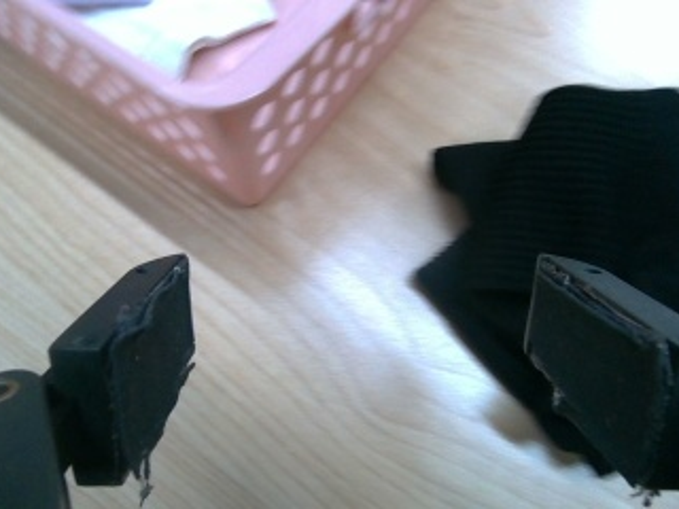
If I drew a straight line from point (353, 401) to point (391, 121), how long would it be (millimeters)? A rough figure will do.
119 mm.
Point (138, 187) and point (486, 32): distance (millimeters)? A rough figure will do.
174 mm.
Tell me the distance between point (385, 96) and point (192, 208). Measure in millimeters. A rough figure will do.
99 mm.
